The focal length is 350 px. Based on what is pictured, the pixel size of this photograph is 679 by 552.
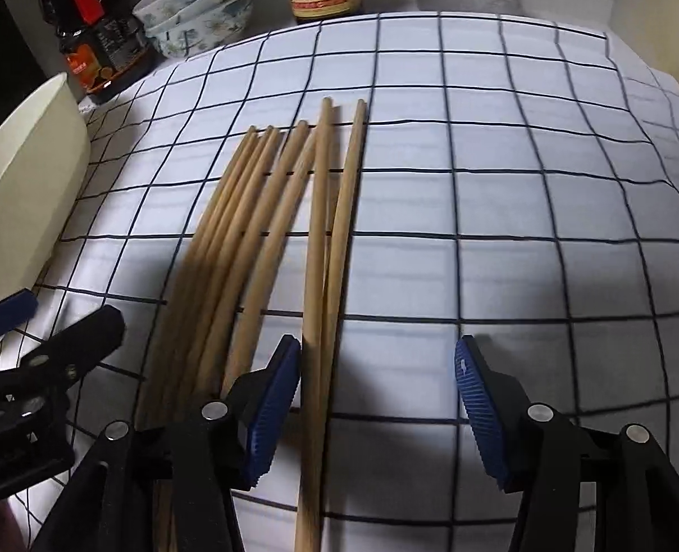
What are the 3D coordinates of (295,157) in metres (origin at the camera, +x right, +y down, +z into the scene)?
(-0.025, -0.066, 0.184)

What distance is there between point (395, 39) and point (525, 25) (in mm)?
104

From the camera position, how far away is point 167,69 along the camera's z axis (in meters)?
0.262

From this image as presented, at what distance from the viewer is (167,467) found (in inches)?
2.66

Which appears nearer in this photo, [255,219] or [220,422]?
[220,422]

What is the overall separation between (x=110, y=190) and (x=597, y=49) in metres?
0.391

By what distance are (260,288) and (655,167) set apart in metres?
0.233

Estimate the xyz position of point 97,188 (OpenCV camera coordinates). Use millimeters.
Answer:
(-196, -66, 220)

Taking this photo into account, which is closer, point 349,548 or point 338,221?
point 349,548

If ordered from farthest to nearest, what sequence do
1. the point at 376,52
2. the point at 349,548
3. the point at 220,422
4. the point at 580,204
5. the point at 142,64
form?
the point at 142,64
the point at 376,52
the point at 580,204
the point at 349,548
the point at 220,422

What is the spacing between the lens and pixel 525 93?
180mm

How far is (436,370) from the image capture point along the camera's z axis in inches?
4.79

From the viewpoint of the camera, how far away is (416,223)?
15.1cm

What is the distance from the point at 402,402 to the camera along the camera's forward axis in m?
0.119

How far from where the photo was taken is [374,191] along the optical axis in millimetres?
163

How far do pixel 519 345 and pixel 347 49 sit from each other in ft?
0.747

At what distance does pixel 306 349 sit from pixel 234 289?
0.150 ft

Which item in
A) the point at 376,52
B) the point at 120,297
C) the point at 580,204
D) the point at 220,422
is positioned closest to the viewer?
the point at 220,422

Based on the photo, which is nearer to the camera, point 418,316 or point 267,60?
point 418,316

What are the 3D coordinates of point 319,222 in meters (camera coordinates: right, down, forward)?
(-0.009, -0.024, 0.156)

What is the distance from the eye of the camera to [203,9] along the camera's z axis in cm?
22.1

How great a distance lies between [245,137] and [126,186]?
0.324ft

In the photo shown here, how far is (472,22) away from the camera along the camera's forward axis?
19.6 cm
